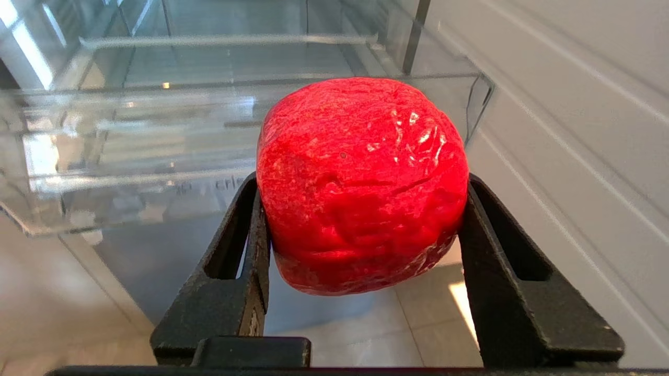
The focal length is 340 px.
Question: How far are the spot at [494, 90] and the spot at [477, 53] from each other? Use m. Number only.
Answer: 0.038

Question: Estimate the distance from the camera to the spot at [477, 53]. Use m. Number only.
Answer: 0.305

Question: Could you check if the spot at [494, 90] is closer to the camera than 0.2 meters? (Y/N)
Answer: N

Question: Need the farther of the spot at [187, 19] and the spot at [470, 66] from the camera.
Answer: spot at [187, 19]

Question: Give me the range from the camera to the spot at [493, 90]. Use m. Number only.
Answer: 0.303

